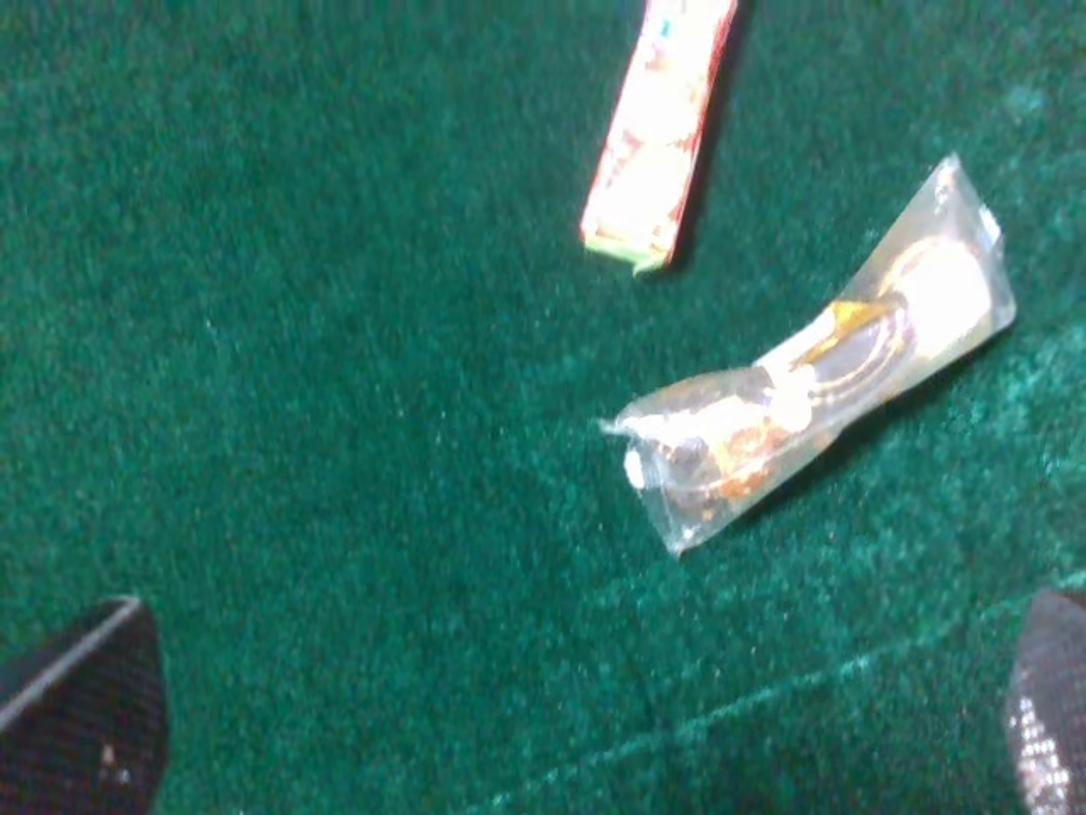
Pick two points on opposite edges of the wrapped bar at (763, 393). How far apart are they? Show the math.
Actual size ≈ 13.8 cm
Edges: (633, 487), (999, 226)
Size in the image = √((999 − 633)² + (487 − 226)²) = 450 px
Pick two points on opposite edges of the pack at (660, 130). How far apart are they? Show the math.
Actual size ≈ 2.8 cm
Edges: (613, 119), (701, 141)
Size in the image = √((701 − 613)² + (141 − 119)²) = 91 px
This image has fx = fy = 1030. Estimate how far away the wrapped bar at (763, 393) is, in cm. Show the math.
Depth = focal length × actual size ÷ size in the image = 1030 × 13.8 ÷ 450 = 31.6 cm
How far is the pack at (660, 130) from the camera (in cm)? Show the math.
Depth = focal length × actual size ÷ size in the image = 1030 × 2.8 ÷ 91 = 31.7 cm
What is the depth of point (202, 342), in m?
0.339
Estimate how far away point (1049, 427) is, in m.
0.326
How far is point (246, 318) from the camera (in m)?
0.339
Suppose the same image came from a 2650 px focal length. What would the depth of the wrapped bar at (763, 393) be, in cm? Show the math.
Depth = focal length × actual size ÷ size in the image = 2650 × 13.8 ÷ 450 = 81.3 cm
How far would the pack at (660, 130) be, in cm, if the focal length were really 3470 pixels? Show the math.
Depth = focal length × actual size ÷ size in the image = 3470 × 2.8 ÷ 91 = 106.8 cm
